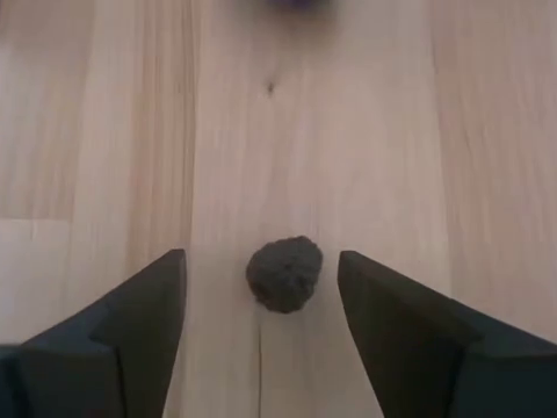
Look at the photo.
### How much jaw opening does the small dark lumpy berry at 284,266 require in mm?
21

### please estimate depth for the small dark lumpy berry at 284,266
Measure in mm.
119

